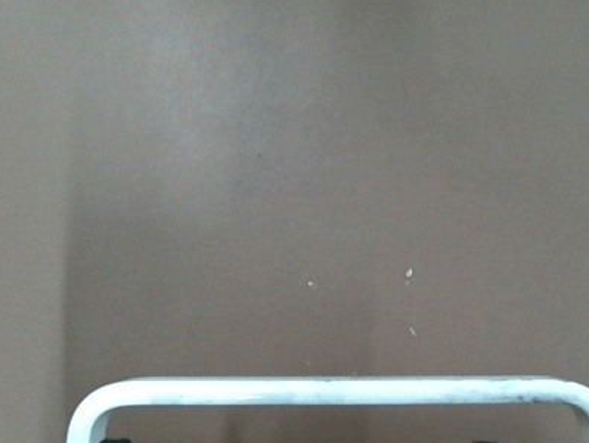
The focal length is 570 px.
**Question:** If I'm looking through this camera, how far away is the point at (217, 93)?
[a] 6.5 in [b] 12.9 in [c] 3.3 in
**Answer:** b

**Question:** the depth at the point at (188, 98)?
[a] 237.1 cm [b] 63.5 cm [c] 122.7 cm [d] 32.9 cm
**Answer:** d

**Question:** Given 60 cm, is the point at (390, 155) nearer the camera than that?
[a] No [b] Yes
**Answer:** b

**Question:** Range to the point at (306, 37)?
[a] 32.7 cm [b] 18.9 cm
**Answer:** a

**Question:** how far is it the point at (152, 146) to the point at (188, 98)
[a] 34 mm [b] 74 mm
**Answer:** a

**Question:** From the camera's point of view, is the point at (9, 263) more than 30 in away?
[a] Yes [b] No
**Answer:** b

